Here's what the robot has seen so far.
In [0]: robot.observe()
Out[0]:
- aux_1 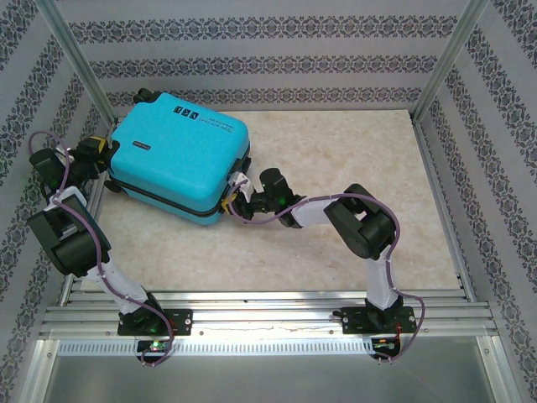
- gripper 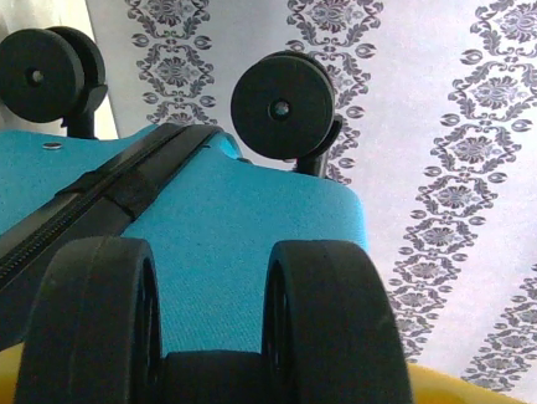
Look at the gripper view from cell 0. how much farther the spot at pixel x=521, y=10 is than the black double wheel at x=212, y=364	27 cm.
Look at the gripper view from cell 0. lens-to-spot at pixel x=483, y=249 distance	54 cm.
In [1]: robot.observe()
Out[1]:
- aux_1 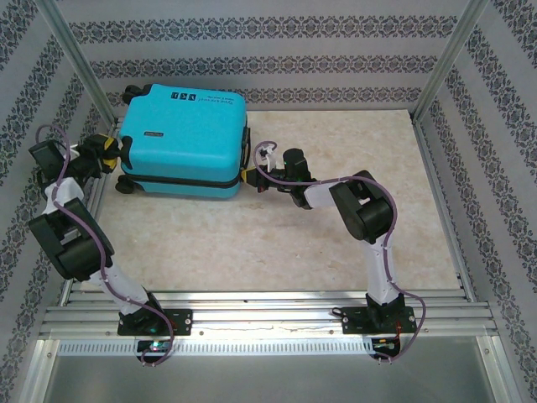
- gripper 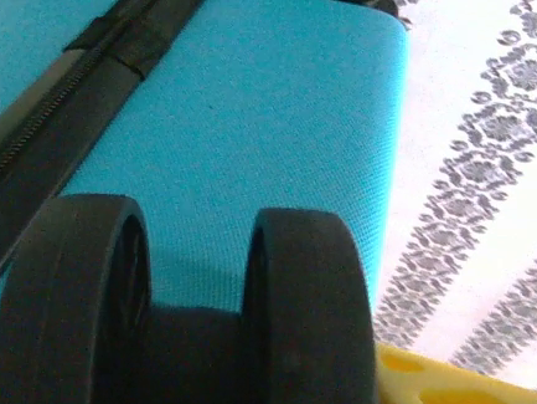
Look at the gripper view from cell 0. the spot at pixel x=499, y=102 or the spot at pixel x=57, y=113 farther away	The spot at pixel x=499, y=102.
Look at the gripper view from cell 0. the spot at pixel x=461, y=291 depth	60 cm.
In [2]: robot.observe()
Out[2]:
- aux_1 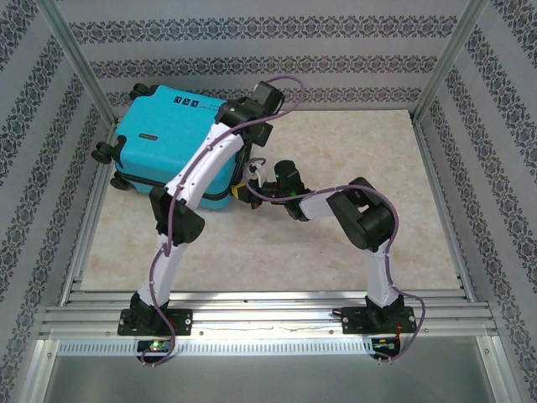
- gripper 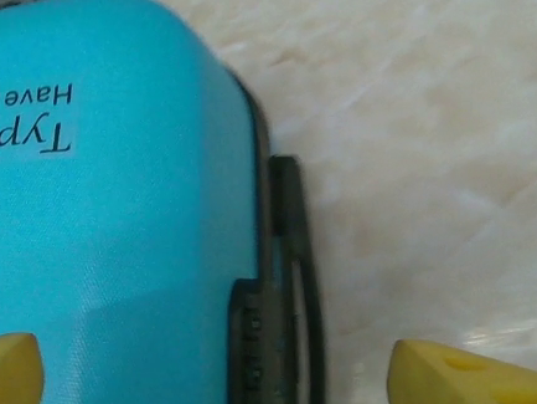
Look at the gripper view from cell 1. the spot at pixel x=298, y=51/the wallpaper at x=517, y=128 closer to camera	The spot at pixel x=298, y=51.
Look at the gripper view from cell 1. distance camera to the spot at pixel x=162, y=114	15 cm.
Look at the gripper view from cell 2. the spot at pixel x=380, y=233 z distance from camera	33 cm.
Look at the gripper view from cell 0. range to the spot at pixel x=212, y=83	43 cm.
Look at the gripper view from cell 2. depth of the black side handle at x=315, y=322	27 cm.
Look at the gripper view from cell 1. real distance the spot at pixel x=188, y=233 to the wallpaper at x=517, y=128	41 cm.
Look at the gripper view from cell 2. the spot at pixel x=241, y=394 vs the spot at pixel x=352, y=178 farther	The spot at pixel x=352, y=178.
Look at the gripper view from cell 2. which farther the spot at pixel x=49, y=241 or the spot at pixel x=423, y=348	The spot at pixel x=49, y=241.
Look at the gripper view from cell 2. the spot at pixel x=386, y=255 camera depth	32 cm.
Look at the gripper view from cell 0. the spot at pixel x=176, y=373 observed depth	9 cm.
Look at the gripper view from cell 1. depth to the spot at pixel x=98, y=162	14 cm.
